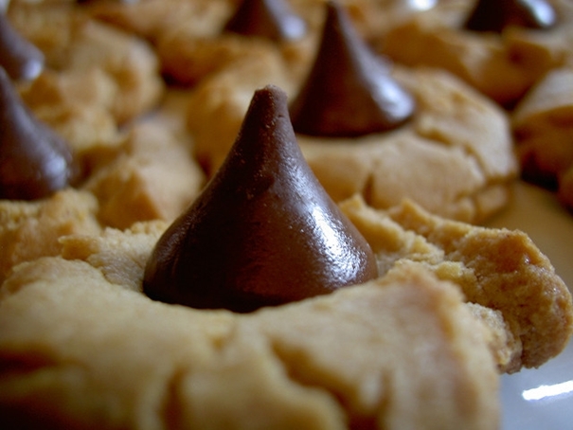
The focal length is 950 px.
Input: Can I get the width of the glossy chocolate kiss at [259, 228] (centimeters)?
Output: 1.8 centimetres
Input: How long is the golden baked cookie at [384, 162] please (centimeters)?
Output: 4.6 centimetres
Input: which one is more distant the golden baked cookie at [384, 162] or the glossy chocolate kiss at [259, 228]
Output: the golden baked cookie
